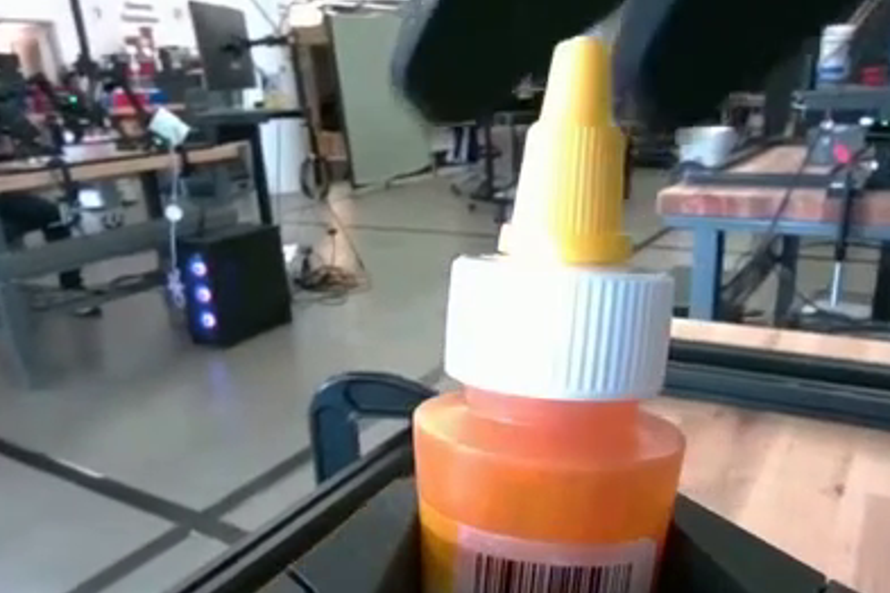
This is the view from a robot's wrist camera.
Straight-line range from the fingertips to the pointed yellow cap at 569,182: 2.0 inches.
